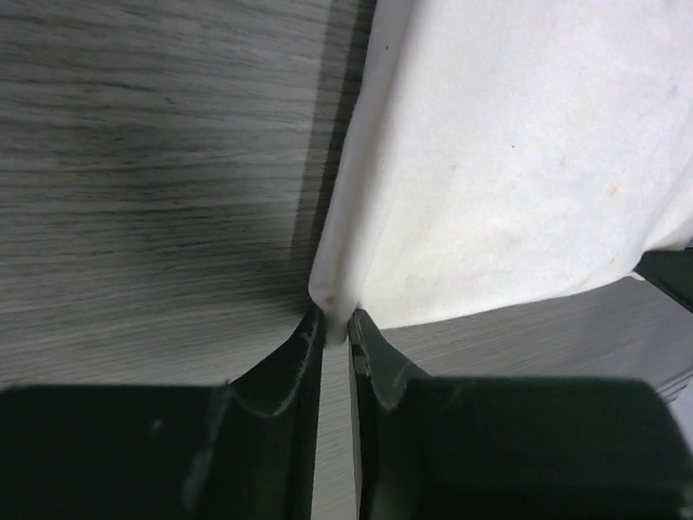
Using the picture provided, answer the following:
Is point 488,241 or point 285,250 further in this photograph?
point 488,241

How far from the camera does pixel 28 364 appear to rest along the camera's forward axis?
108 millimetres

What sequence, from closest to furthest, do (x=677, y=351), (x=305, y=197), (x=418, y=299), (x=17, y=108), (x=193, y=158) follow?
(x=17, y=108), (x=193, y=158), (x=305, y=197), (x=418, y=299), (x=677, y=351)

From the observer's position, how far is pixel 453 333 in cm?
21.3

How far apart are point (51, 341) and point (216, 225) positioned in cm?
5.1

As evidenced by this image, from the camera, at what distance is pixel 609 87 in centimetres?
15.5

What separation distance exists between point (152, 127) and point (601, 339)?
0.37m

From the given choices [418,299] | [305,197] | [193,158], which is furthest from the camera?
[418,299]

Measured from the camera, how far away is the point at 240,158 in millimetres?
108

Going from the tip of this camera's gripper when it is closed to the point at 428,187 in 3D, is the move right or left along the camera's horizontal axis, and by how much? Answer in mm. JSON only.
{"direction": "right", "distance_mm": 29}

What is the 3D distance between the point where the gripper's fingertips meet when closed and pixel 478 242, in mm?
60

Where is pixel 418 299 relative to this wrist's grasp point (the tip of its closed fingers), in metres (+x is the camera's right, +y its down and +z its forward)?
(0.030, -0.004, 0.012)

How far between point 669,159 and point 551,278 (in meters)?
0.08

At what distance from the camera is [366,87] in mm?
113

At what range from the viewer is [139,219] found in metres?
0.10

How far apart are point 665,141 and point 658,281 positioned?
99mm

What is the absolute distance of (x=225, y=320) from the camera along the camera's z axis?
134 millimetres

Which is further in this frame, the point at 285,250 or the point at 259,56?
the point at 285,250

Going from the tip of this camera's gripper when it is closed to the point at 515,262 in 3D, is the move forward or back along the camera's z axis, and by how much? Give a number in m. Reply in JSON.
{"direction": "forward", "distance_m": 0.033}

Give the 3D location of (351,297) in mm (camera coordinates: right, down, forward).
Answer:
(1, 11, 139)

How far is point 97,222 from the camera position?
0.324ft

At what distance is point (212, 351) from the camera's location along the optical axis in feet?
0.45

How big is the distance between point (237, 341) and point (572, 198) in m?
0.15

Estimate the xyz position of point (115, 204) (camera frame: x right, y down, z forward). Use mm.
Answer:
(-54, -14, 99)

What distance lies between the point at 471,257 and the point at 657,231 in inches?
5.95

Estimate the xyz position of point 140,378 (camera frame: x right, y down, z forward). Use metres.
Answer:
(-0.063, 0.035, 0.128)

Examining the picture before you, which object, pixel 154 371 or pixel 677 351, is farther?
pixel 677 351
